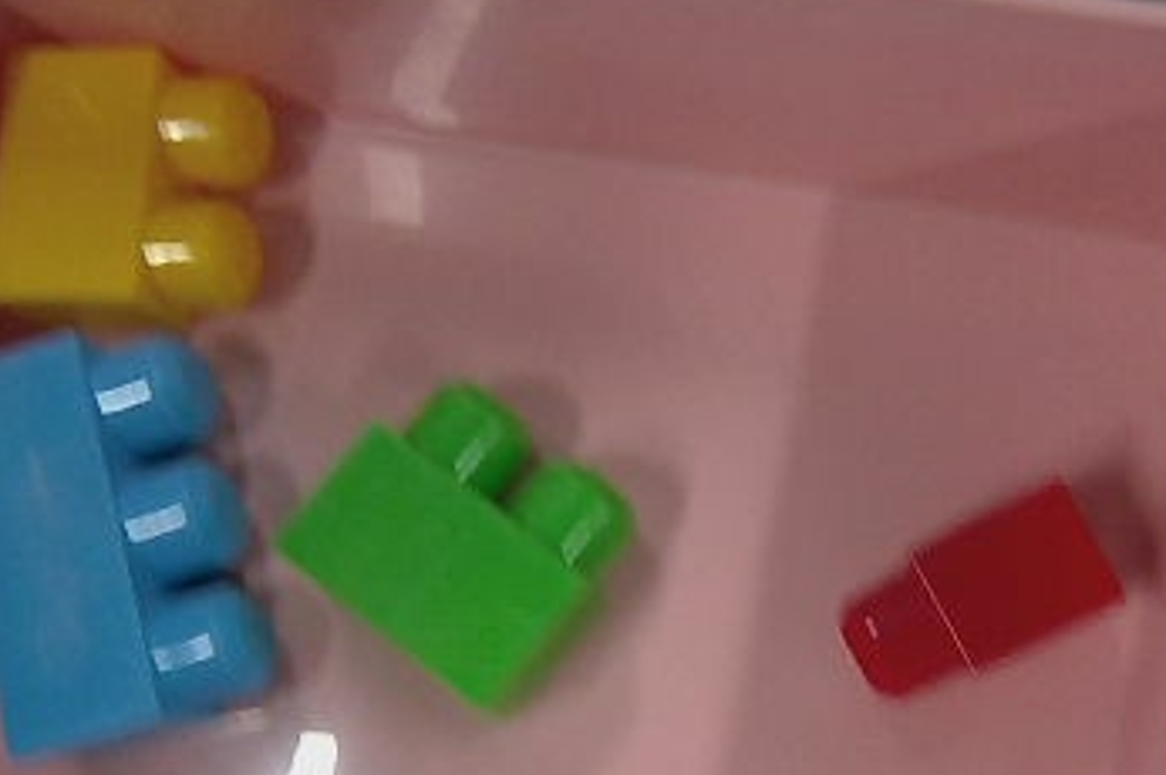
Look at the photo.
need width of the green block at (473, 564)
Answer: 7 cm
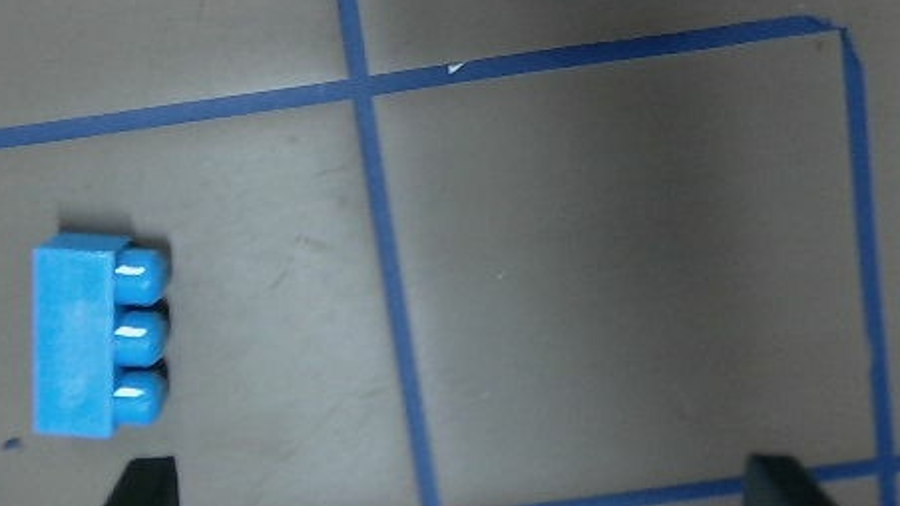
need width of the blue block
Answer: 6 cm
